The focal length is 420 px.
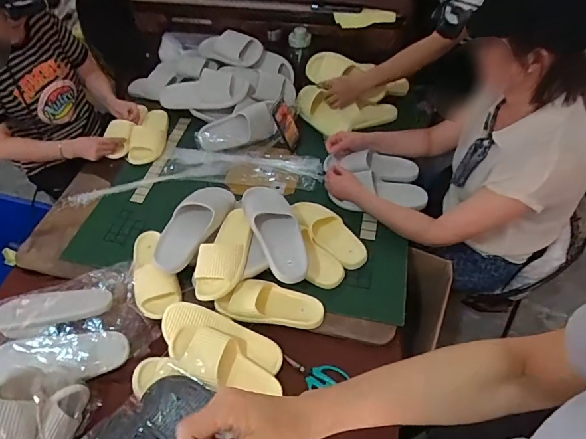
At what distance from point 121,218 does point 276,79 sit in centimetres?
70.7

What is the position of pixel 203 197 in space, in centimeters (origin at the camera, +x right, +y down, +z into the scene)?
(-23.9, -5.8, 111.1)

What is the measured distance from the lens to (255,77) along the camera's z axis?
1.45 meters

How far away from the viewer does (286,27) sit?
149.7 cm

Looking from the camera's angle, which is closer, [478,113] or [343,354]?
[343,354]

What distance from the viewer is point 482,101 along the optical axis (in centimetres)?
111.6

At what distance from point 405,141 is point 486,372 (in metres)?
1.03

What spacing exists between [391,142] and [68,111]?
1.11 metres

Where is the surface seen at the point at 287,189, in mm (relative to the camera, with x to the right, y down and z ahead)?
(-18, -91, 1283)

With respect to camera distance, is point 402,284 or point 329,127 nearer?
point 402,284

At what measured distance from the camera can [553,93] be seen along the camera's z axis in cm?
95.4

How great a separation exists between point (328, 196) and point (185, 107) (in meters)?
0.59

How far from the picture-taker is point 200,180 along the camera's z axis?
128.8cm

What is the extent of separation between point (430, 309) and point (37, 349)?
102.3cm

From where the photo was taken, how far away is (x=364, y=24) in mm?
1453

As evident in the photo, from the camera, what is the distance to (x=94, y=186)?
4.204ft

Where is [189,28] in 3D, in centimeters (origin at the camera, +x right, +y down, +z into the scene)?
(-41.0, -75.4, 166.6)

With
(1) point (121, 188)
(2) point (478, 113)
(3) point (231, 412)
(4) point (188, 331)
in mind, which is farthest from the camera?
(1) point (121, 188)

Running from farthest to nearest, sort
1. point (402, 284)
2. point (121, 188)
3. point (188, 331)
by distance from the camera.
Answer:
1. point (121, 188)
2. point (402, 284)
3. point (188, 331)

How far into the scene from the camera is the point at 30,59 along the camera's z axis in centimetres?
135.1

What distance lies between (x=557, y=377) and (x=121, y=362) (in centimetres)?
83.1

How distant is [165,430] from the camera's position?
75.3cm

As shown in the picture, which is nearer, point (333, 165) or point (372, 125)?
point (333, 165)
